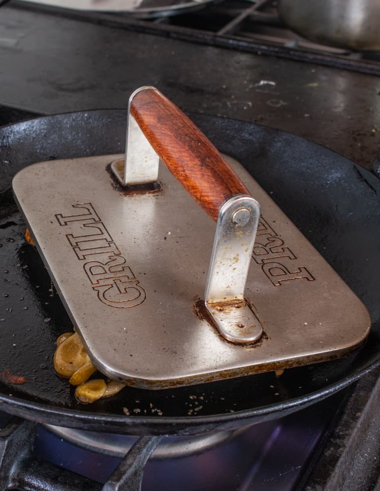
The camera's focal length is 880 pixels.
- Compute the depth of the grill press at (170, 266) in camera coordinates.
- ~55.1 cm
